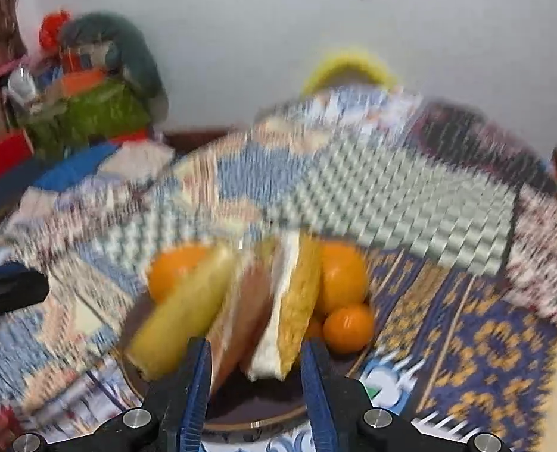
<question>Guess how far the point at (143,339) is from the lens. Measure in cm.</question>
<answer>22.0</answer>
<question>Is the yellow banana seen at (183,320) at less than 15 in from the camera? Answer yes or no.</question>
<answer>Yes.</answer>
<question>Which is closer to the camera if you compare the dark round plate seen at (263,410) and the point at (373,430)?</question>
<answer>point at (373,430)</answer>
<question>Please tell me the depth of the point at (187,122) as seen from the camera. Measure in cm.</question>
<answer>174.4</answer>
